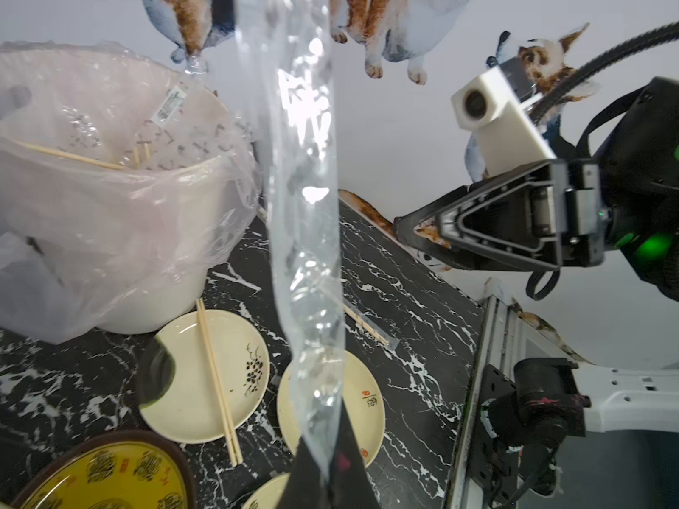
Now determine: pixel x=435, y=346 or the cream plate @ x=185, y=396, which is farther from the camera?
pixel x=435, y=346
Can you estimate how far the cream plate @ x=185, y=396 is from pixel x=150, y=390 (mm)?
37
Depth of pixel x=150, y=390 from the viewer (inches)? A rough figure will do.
12
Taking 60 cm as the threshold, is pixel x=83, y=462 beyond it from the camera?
Nope
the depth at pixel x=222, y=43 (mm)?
555
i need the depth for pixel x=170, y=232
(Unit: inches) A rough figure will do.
9
